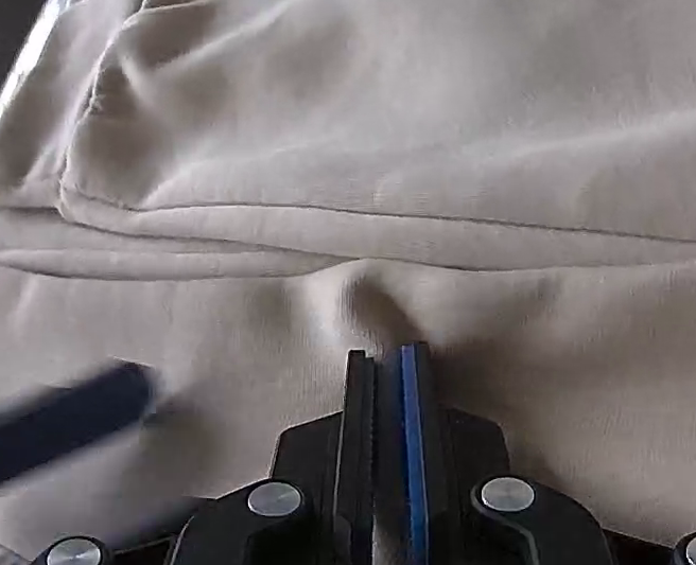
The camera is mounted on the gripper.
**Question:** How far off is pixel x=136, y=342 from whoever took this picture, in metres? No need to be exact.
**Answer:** Around 0.17 m.

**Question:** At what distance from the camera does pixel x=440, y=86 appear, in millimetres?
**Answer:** Estimated at 153 mm.

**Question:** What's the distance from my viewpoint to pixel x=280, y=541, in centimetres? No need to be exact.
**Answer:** Somewhere near 8 cm.

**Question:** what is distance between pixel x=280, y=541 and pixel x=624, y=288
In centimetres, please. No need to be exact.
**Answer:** It comes to 7 cm.

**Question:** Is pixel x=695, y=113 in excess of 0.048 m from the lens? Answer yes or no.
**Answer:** yes

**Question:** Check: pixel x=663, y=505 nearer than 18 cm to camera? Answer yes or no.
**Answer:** yes

